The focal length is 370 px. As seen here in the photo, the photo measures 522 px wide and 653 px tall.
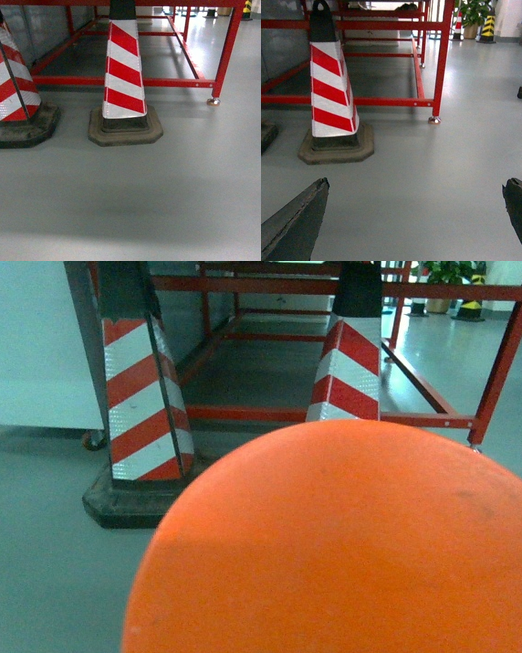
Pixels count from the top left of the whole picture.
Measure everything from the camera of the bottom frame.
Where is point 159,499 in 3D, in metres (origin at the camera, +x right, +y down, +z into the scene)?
(-0.271, 0.115, 0.989)

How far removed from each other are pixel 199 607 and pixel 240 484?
0.028 m

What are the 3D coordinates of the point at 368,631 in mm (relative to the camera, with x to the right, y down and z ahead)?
(18, 30, 60)

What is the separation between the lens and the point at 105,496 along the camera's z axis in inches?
39.35

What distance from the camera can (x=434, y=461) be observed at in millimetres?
82

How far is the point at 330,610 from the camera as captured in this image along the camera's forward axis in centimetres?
6.3

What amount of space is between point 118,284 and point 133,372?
0.605ft

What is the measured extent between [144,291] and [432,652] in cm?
91.2

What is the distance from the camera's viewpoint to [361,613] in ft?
0.204

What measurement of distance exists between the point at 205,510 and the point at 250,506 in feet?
0.035

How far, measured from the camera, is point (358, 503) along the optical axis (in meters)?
0.074

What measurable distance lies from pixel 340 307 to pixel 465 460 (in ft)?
2.863

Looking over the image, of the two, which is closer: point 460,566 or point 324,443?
point 460,566

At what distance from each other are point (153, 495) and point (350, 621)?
98.9cm

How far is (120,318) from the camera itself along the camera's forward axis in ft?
2.751

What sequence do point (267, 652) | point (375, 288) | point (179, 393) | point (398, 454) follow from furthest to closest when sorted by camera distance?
point (179, 393)
point (375, 288)
point (398, 454)
point (267, 652)

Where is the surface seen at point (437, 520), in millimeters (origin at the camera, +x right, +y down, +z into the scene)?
(35, 13, 71)

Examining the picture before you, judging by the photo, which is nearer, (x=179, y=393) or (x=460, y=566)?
(x=460, y=566)

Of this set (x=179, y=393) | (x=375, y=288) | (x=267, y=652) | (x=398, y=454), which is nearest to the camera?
(x=267, y=652)

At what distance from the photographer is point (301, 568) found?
2.66 inches

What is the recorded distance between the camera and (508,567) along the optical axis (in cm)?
6.5

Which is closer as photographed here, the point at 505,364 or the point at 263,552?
the point at 263,552

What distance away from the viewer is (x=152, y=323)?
0.858 metres
